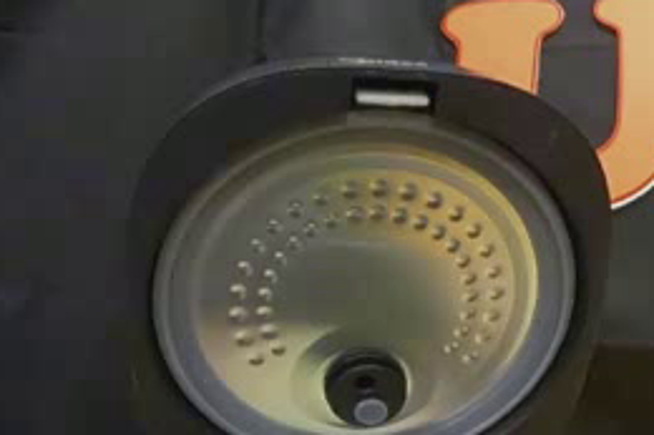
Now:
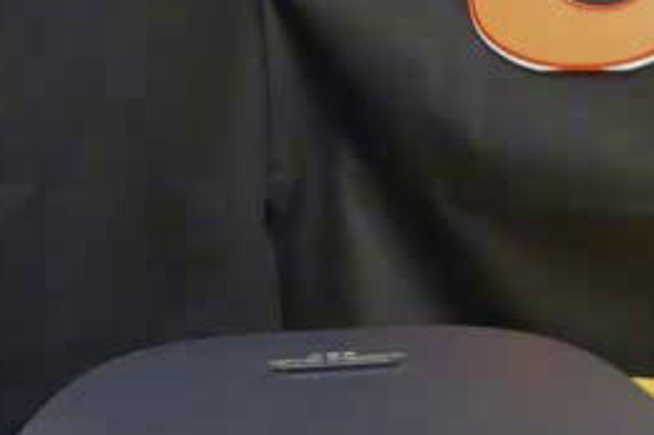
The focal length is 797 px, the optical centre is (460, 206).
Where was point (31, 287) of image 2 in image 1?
[20, 388]
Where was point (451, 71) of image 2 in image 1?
hidden
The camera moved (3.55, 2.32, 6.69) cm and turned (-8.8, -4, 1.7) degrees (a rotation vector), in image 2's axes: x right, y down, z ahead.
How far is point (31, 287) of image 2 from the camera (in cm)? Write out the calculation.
Match in image 1: (20, 388)
Lens distortion: too large to triangulate
Depth ≈ 82.3 cm
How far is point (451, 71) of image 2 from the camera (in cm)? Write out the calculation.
Match in image 1: hidden, so can't triangulate
Depth ≈ 82.9 cm
